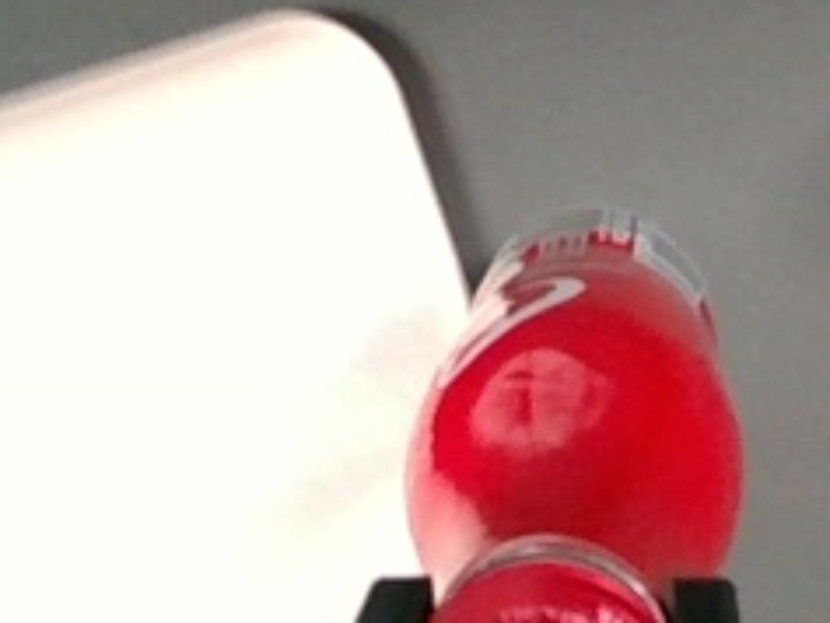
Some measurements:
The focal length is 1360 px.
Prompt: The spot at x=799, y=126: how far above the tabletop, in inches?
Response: 0.0

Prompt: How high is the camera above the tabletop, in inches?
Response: 16.7

